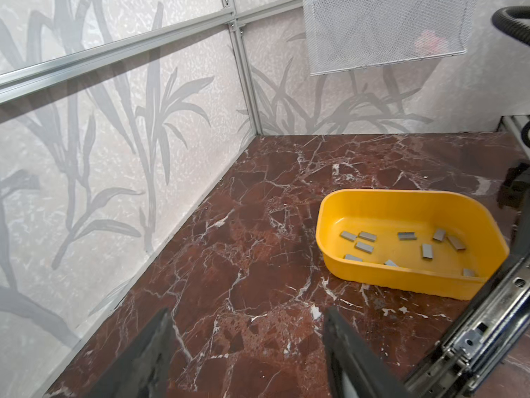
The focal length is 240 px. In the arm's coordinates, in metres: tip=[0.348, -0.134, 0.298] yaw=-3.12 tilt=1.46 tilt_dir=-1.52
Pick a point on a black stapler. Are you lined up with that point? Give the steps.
Black stapler: at (496, 311)
Spot straight below the gripper: below the picture
Gap right in the picture ≈ 0.170 m
Gap up in the picture ≈ 0.055 m
Picture right, in the arm's axes = (cos(yaw), sin(yaw)) = (cos(-3.12), sin(-3.12)) = (-1.000, -0.022)
Picture up, in the arm's axes = (-sin(yaw), cos(yaw)) = (0.022, -1.000)
Move = gap right · picture right + gap up · picture up = 0.170 · (-1.000, -0.022) + 0.055 · (0.022, -1.000) = (-0.169, -0.059) m
Goal = tip + move = (0.348, -0.134) + (-0.169, -0.059) = (0.179, -0.193) m
Length of the move = √((-0.169)² + (-0.059)²) = 0.179 m
Lined up (within 0.02 m)? 0.179 ≥ 0.02, so no
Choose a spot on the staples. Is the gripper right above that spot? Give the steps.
Staples: at (407, 235)
Spot straight below the gripper: below the picture
Gap right in the picture ≈ 0.220 m
Gap up in the picture ≈ 0.254 m
Picture right, in the arm's axes = (cos(yaw), sin(yaw)) = (cos(-3.12), sin(-3.12)) = (-1.000, -0.022)
Picture up, in the arm's axes = (-sin(yaw), cos(yaw)) = (0.022, -1.000)
Move = gap right · picture right + gap up · picture up = 0.220 · (-1.000, -0.022) + 0.254 · (0.022, -1.000) = (-0.214, -0.259) m
Goal = tip + move = (0.348, -0.134) + (-0.214, -0.259) = (0.134, -0.393) m
Length of the move = √((-0.214)² + (-0.259)²) = 0.336 m
Lined up (within 0.02 m)? 0.336 ≥ 0.02, so no
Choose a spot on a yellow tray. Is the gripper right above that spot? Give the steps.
Yellow tray: at (386, 192)
Spot straight below the gripper: below the picture
Gap right in the picture ≈ 0.208 m
Gap up in the picture ≈ 0.307 m
Picture right, in the arm's axes = (cos(yaw), sin(yaw)) = (cos(-3.12), sin(-3.12)) = (-1.000, -0.022)
Picture up, in the arm's axes = (-sin(yaw), cos(yaw)) = (0.022, -1.000)
Move = gap right · picture right + gap up · picture up = 0.208 · (-1.000, -0.022) + 0.307 · (0.022, -1.000) = (-0.201, -0.312) m
Goal = tip + move = (0.348, -0.134) + (-0.201, -0.312) = (0.147, -0.446) m
Length of the move = √((-0.201)² + (-0.312)²) = 0.371 m
Lined up (within 0.02 m)? 0.371 ≥ 0.02, so no
